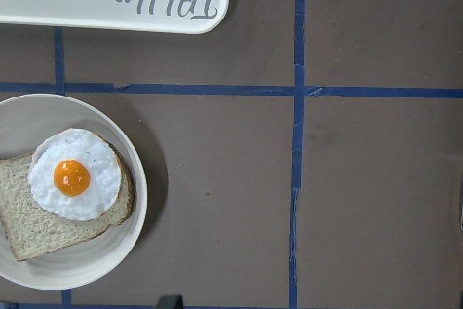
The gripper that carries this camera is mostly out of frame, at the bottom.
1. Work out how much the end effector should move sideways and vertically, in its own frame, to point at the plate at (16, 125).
Left by 28.3 cm, then up by 3.9 cm.
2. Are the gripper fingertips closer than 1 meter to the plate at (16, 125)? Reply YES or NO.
YES.
